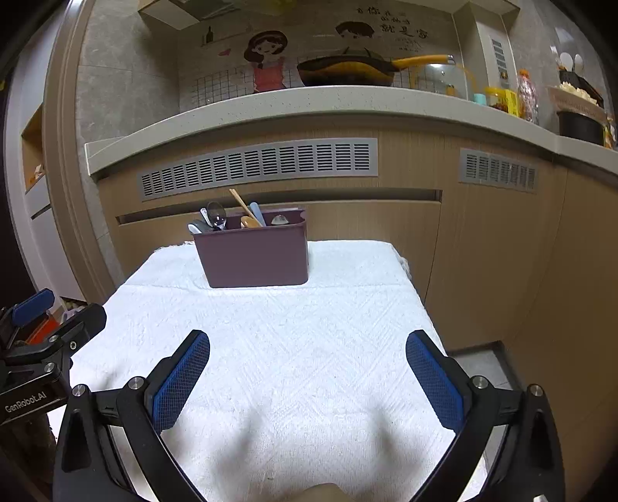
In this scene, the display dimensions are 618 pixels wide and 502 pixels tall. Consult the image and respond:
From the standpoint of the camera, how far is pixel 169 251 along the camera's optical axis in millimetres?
545

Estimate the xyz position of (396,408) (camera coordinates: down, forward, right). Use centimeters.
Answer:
(14.2, 18.7, 8.6)

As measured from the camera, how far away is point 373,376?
225 millimetres

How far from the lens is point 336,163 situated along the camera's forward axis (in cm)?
45.2

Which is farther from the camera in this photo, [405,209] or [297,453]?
[405,209]

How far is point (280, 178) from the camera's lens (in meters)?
0.476

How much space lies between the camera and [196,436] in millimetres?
166

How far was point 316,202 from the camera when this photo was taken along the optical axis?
497 millimetres

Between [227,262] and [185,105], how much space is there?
1016 mm

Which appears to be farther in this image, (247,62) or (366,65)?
(247,62)

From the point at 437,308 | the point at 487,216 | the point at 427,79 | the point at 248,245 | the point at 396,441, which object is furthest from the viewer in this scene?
the point at 427,79

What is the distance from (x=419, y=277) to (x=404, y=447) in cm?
47.3

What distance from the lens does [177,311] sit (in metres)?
0.342

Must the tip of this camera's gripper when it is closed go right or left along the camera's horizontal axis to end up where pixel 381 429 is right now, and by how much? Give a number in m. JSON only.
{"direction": "right", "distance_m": 0.067}

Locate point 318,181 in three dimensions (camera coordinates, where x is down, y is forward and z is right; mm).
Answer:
(-166, 473, 22)

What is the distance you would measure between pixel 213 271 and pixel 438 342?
0.360 metres

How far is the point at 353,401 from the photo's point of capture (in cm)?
20.3

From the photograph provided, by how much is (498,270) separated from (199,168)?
832 millimetres

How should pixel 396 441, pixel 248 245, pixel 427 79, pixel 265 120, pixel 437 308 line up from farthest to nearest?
pixel 427 79, pixel 437 308, pixel 265 120, pixel 248 245, pixel 396 441

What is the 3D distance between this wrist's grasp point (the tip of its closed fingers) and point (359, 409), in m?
0.132

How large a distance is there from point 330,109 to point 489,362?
1013 millimetres

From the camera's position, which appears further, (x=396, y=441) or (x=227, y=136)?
(x=227, y=136)

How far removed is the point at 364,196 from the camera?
489 millimetres

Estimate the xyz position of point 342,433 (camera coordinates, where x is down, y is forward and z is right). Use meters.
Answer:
(0.154, 0.172, 0.032)

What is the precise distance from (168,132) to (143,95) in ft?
1.770

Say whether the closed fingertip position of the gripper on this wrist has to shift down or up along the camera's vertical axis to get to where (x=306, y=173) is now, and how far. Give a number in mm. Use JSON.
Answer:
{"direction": "up", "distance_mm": 219}

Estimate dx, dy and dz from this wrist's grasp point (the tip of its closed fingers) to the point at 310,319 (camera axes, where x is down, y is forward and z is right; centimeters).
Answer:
(4.2, 18.6, 0.3)
